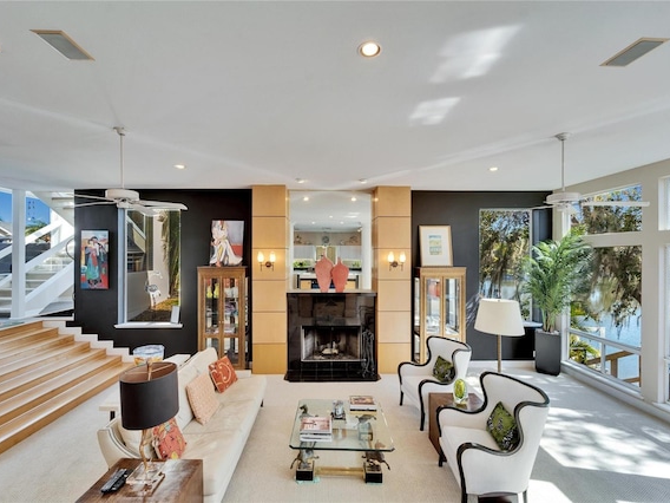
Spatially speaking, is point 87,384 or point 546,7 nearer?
point 546,7

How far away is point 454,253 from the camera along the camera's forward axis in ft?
19.3

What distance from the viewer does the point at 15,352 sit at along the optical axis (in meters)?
4.49

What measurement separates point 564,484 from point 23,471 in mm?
4852

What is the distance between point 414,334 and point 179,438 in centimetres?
406

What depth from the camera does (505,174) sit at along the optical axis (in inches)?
183

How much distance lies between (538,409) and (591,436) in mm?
1989

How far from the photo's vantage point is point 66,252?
23.3 feet

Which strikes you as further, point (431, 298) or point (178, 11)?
point (431, 298)

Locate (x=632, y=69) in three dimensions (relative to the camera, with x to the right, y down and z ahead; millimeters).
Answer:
(1938, -1185, 2048)

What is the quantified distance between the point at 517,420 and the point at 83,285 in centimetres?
682

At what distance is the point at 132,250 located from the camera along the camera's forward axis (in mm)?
5921

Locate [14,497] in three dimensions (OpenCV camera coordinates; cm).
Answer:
(-261, 201, 253)

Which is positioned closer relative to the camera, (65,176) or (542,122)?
(542,122)

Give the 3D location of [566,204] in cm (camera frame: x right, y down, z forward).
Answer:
(249, -50, 338)

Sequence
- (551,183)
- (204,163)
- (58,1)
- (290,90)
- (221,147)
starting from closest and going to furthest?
(58,1), (290,90), (221,147), (204,163), (551,183)

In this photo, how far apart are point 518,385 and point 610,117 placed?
2.49 metres

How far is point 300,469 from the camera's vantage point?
2727 mm

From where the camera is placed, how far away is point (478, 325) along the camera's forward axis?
347 cm

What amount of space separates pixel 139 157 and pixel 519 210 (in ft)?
20.6

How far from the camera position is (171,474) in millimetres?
2005

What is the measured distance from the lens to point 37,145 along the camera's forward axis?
11.3ft

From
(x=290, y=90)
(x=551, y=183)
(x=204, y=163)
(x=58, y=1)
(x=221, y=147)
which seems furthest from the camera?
(x=551, y=183)
